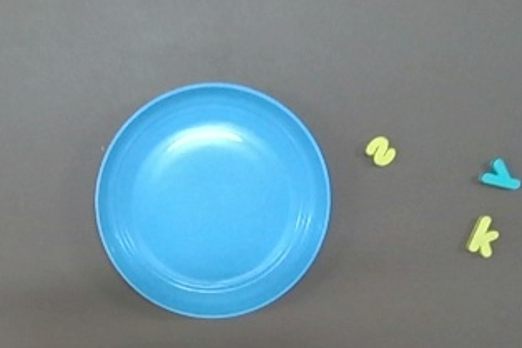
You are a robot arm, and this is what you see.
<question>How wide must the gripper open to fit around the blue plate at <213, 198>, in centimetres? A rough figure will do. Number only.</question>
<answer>20</answer>
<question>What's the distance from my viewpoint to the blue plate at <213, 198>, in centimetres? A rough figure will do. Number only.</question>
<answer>55</answer>
